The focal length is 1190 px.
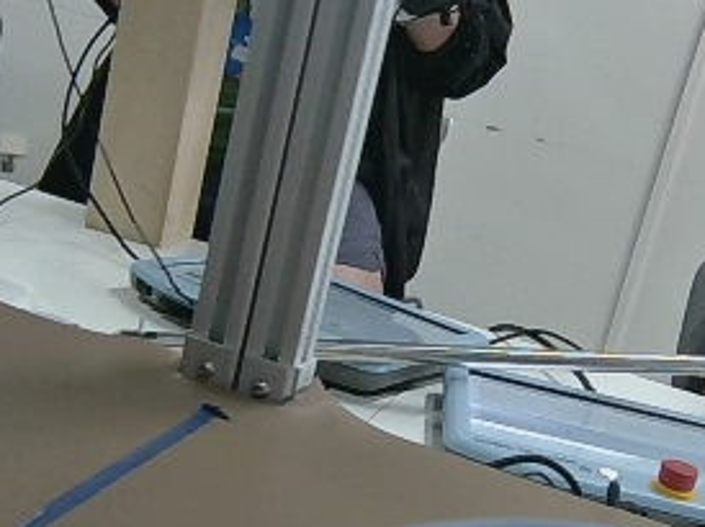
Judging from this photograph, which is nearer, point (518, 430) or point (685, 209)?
point (518, 430)

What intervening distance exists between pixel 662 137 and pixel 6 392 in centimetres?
204.2

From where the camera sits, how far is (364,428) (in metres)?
0.630

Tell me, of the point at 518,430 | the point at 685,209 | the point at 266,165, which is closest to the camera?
the point at 266,165

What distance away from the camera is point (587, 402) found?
3.424ft

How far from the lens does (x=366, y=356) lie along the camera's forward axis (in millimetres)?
987

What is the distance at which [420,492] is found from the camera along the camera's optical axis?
56.9 centimetres

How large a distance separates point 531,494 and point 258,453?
0.142 metres

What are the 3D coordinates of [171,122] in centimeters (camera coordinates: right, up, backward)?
(-19.5, 15.2, -131.3)

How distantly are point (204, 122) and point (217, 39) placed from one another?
3.62 inches

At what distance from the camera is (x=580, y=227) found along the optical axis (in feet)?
8.196

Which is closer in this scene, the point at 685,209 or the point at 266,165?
the point at 266,165

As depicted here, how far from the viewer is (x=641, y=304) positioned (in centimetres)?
247.8

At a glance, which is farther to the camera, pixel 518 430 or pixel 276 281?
pixel 518 430

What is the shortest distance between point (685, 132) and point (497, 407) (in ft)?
5.220

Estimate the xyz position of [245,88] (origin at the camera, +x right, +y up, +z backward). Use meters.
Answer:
(-0.053, 0.087, -0.609)

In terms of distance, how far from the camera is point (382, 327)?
3.604ft

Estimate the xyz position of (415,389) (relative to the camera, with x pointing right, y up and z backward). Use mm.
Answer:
(55, -110, -1028)

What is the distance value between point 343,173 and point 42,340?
192 mm

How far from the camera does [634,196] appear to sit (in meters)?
2.460

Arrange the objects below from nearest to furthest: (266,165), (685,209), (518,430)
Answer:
1. (266,165)
2. (518,430)
3. (685,209)

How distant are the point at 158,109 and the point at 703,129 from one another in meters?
1.428

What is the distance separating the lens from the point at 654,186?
2.442m
